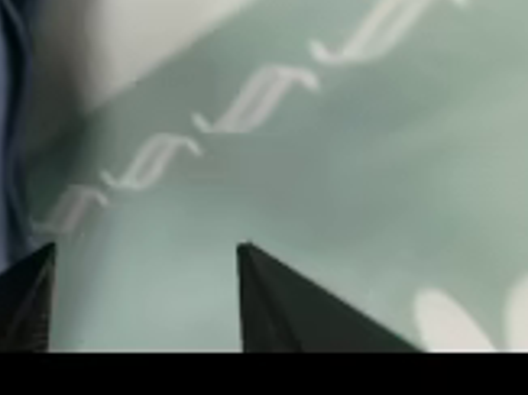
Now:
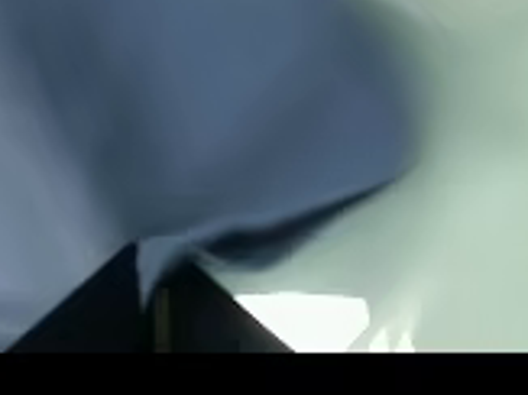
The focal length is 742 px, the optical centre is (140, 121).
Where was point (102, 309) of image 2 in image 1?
on the gripper
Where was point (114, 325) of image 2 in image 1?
on the gripper
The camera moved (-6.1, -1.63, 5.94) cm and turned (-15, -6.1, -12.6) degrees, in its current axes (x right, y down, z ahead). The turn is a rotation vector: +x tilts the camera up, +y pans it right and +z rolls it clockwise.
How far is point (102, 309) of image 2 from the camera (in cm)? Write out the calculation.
Match in image 1: it moves with the camera, so can't triangulate
Depth ≈ 14.8 cm
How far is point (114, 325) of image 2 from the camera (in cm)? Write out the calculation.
Match in image 1: it moves with the camera, so can't triangulate
Depth ≈ 14.2 cm
